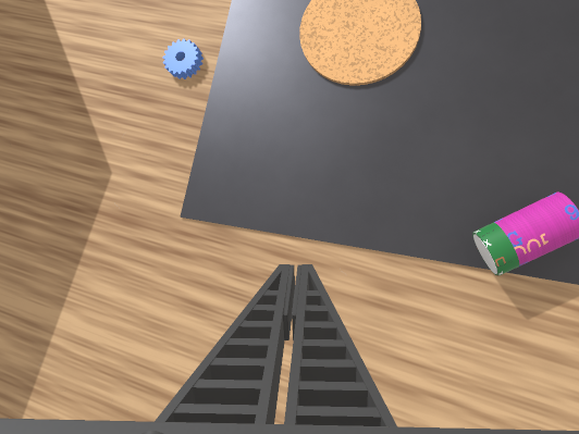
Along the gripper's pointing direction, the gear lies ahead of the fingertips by 30.9 centimetres.
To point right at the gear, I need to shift 12.5 centimetres left and 0.6 centimetres up.
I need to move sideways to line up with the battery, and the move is 13.6 centimetres right.
